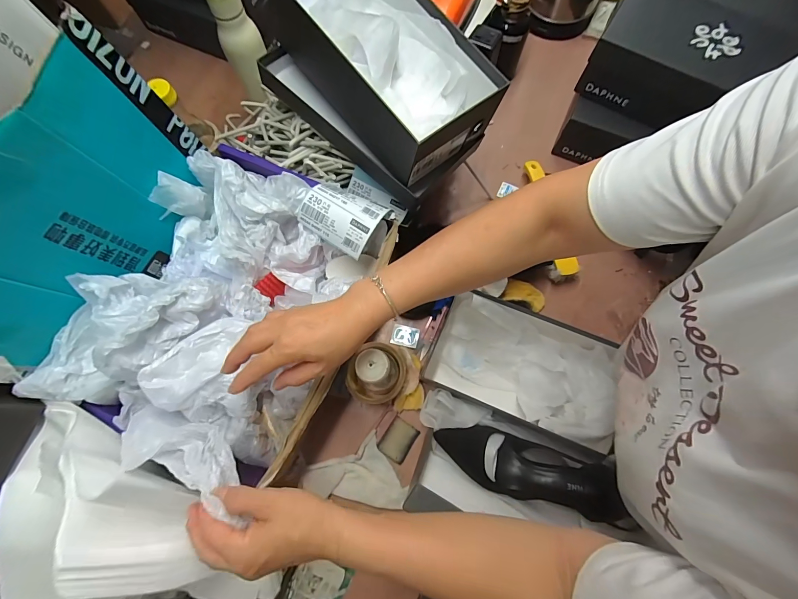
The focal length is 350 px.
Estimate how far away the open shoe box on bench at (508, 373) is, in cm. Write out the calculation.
Edge pixels: (436, 340), (614, 411)
Actual span across the view ≈ 29.5 cm
Span in pixels = √((614 − 436)² + (411 − 340)²) = 192 px
Depth = focal length × actual span ÷ span in pixels = 350 × 29.5 ÷ 192 = 53.8 cm
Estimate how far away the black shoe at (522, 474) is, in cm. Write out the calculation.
Edge pixels: (433, 433), (636, 527)
Actual span across the view ≈ 31.2 cm
Span in pixels = √((636 − 433)² + (527 − 433)²) = 224 px
Depth = focal length × actual span ÷ span in pixels = 350 × 31.2 ÷ 224 = 48.8 cm
